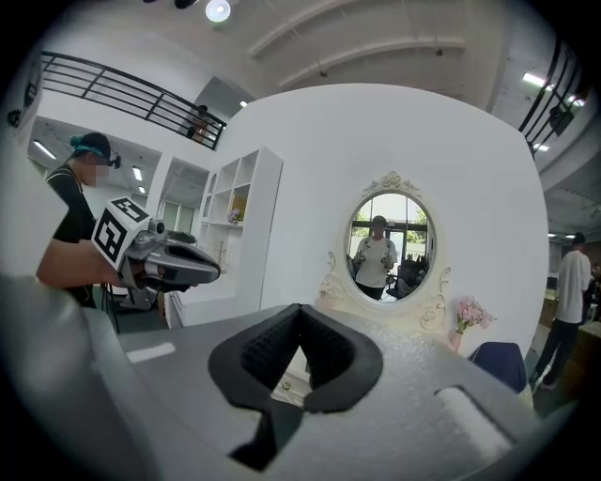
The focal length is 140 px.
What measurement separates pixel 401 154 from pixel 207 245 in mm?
1747

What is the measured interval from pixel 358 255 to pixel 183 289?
0.738 m

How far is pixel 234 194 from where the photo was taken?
1.102 meters

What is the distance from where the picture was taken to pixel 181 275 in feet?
0.495

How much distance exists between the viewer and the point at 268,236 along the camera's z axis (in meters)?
1.123

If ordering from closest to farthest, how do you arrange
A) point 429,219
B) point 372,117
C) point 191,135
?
1. point 429,219
2. point 372,117
3. point 191,135

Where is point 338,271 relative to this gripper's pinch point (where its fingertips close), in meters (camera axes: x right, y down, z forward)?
(0.210, 0.135, 0.636)

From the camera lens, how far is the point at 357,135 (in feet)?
2.514

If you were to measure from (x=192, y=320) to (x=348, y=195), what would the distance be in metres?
1.214

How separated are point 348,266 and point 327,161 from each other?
690 millimetres

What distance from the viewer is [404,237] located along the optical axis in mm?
614

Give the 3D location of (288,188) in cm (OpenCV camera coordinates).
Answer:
(-9.5, -38.1, 107.0)

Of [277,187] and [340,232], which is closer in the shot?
[340,232]

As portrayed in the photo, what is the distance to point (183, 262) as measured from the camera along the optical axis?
159mm

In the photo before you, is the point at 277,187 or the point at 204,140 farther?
the point at 204,140

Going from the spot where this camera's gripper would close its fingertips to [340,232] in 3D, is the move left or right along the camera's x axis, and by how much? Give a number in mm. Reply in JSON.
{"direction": "right", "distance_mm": 223}

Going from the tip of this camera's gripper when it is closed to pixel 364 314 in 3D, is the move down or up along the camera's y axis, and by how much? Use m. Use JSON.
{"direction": "down", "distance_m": 0.339}

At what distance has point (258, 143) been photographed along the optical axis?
1.458m

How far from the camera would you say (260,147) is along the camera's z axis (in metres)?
0.964

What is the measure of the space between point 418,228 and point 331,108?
3.642 ft

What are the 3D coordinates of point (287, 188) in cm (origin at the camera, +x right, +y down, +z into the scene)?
(-10.3, -38.3, 107.7)

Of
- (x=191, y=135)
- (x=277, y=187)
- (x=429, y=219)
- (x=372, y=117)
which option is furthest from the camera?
(x=191, y=135)

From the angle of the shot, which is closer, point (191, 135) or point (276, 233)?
point (276, 233)

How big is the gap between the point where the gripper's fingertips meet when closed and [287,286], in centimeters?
90.8

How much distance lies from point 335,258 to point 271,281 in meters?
0.559

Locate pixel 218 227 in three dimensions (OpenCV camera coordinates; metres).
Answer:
(-0.858, -0.098, 1.355)

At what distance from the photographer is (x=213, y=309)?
2.606ft
